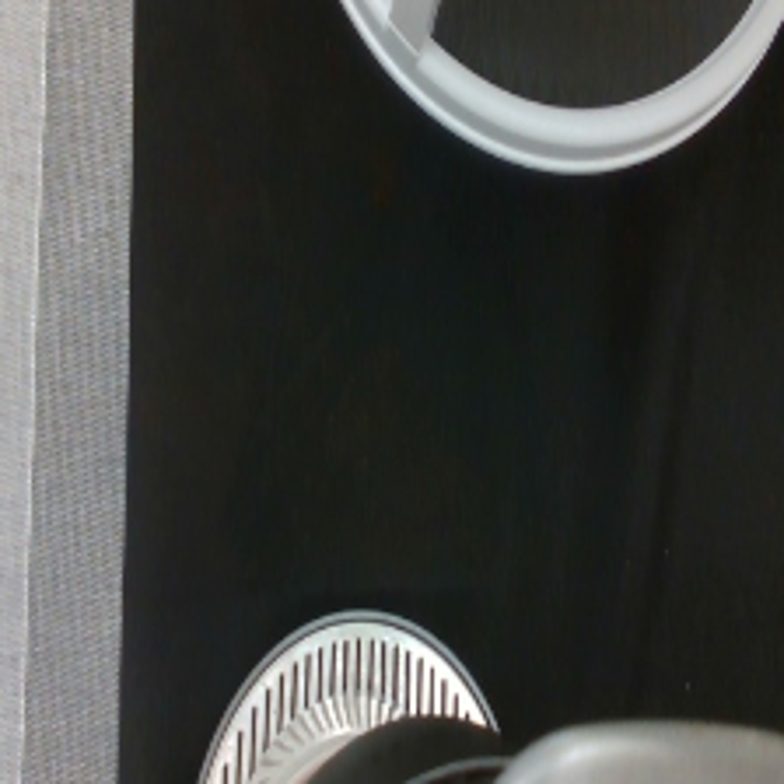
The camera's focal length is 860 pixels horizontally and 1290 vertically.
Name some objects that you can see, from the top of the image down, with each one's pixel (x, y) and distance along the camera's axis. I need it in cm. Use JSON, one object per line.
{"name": "white plastic ring", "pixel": [565, 141], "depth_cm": 43.7}
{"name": "silver slotted metal disc", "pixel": [344, 677], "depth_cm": 39.1}

